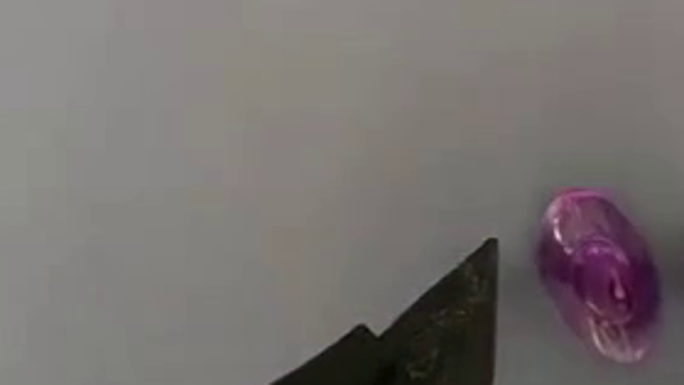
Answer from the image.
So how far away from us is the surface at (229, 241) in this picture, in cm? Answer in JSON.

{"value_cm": 11.5}

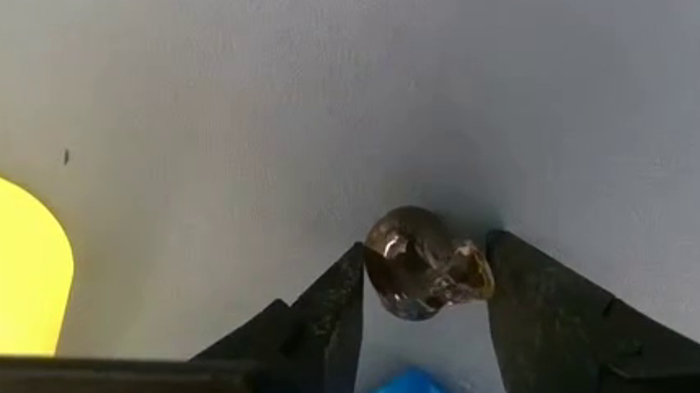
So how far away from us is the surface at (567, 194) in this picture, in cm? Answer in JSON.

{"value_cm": 10.4}

